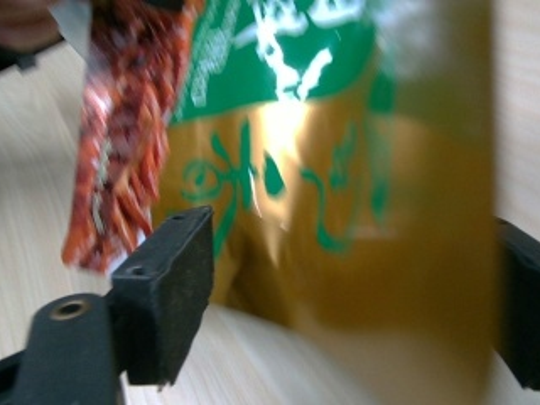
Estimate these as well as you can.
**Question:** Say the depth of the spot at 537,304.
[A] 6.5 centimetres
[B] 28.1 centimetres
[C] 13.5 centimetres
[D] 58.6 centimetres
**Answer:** A

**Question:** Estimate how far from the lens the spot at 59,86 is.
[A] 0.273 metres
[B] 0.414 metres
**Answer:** B

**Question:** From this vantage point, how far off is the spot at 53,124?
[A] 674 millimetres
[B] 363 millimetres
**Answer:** B

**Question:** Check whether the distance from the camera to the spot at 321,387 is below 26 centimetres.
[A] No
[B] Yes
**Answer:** B

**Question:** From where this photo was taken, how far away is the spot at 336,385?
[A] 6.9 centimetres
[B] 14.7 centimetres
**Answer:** B

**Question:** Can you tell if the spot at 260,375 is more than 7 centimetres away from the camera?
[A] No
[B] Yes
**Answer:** B

